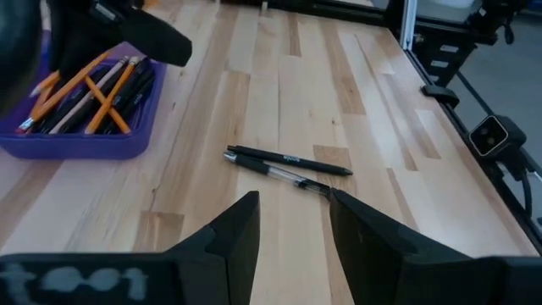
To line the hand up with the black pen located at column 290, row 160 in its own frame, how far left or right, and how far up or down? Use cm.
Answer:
right: 0.9 and down: 5.6
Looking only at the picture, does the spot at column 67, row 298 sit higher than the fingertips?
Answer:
no
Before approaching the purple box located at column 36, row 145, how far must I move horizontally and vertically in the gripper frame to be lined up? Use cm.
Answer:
left: 22.8 and down: 2.1
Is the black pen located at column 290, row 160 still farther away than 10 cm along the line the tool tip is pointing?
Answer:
yes
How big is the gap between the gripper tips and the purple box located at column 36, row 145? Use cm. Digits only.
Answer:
26.8
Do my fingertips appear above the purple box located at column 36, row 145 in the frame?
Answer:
no
